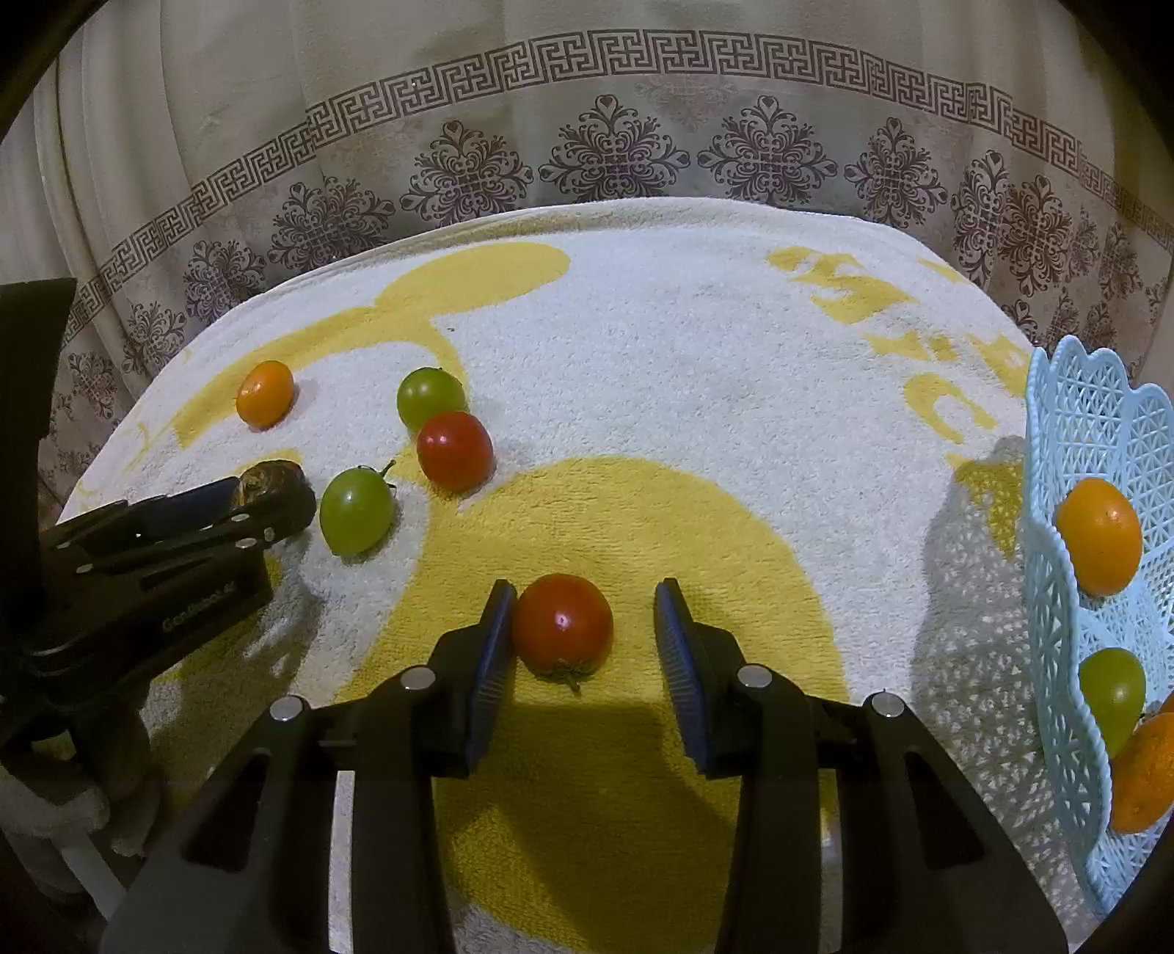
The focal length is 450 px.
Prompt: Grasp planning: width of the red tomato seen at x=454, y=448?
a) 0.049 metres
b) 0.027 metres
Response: b) 0.027 metres

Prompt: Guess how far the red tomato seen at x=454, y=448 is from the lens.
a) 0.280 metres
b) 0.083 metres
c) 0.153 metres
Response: c) 0.153 metres

